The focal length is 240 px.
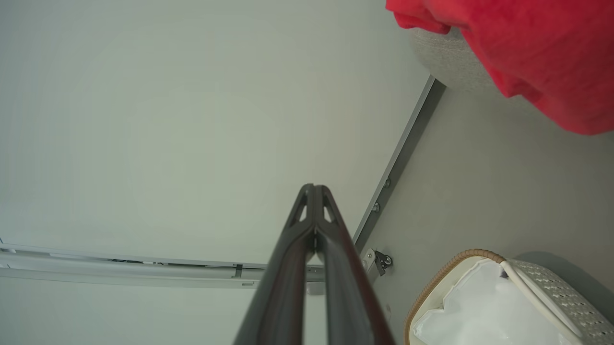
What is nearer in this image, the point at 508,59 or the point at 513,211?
the point at 508,59

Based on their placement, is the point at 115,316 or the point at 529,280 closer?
the point at 529,280

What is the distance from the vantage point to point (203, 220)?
75.4 centimetres

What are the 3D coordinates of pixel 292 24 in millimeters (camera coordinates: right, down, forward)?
(-31, -330, 519)

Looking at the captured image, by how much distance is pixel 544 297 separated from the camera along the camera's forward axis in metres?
0.256

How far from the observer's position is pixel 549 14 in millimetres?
88

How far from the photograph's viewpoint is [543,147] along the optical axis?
40.6 cm

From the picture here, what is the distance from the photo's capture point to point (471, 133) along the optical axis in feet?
1.827

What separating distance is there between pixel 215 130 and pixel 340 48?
37.6 cm

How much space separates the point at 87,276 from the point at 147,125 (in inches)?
19.12

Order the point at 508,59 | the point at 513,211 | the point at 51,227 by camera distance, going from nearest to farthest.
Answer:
1. the point at 508,59
2. the point at 513,211
3. the point at 51,227

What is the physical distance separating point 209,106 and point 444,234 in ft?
2.209

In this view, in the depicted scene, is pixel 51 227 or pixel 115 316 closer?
pixel 115 316

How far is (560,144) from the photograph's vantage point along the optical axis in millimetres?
380

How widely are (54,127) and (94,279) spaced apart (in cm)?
43.3

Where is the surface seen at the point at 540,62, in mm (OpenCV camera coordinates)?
(103, -49, 98)

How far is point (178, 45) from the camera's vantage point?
508 mm

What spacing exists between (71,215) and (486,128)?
1.144m

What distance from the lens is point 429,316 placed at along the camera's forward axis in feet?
1.469

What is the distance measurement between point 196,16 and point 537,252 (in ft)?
2.616

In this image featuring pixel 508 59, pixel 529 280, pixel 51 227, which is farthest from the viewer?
pixel 51 227

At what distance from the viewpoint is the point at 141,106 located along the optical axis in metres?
0.555

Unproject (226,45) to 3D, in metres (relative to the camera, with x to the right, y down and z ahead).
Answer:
(-0.181, -0.285, 0.523)
